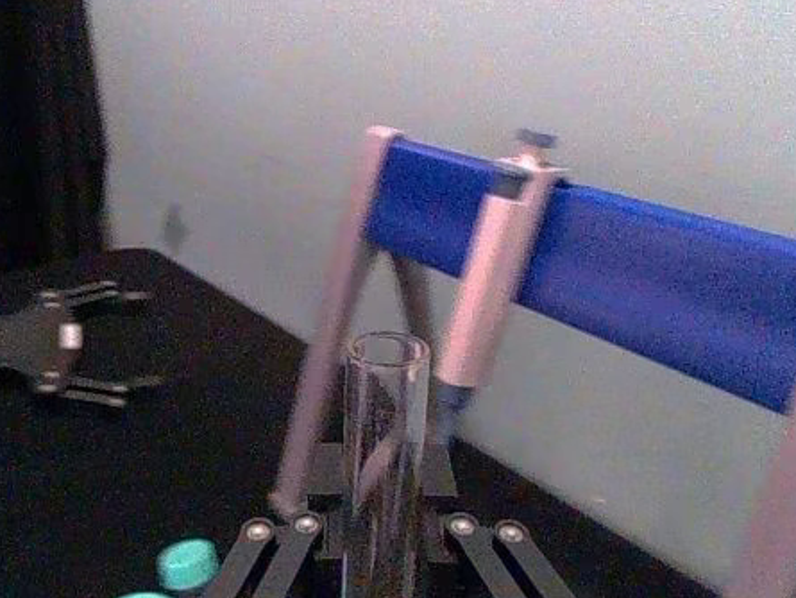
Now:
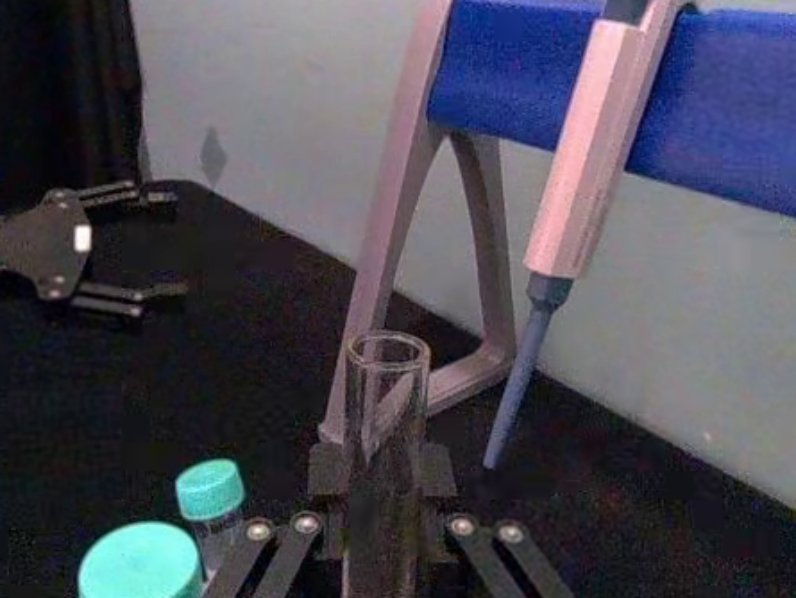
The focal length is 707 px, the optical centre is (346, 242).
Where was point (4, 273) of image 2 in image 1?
[5, 369]
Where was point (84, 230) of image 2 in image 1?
[74, 328]
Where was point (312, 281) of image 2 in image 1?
[265, 355]
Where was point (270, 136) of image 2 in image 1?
[229, 217]
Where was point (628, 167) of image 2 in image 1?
[517, 301]
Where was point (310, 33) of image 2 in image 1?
[267, 131]
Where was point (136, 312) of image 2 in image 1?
[120, 403]
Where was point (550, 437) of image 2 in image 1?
[469, 502]
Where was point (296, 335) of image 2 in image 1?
[250, 407]
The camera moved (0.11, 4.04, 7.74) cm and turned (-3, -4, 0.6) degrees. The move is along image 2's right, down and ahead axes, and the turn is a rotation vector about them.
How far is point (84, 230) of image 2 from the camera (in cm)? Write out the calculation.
In image 1: (74, 328)
Lens distortion: small
With the camera's turn undone = (74, 328) rotated by (3, 4, -0.6) degrees = (131, 292)
Disparity in y = 292 - 230 = 62 px
Pixels from centre = 292 - 242 = 50 px
Depth = (focal length × move down - pixels from centre × move ahead) / disparity = (707 × 4.04 - 50 × 7.74) / 62 = (2856.28 - 387) / 62 = 2469.28 / 62 = 39.8 cm
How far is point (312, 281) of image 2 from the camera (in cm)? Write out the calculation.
In image 1: (265, 355)
Lens distortion: small
With the camera's turn undone = (265, 355) rotated by (3, 4, -0.6) degrees = (316, 317)
Disparity in y = 317 - 281 = 36 px
Pixels from centre = 317 - 242 = 75 px
Depth = (focal length × move down - pixels from centre × move ahead) / disparity = (707 × 4.04 - 75 × 7.74) / 36 = (2856.28 - 580.5) / 36 = 2275.78 / 36 = 63.2 cm
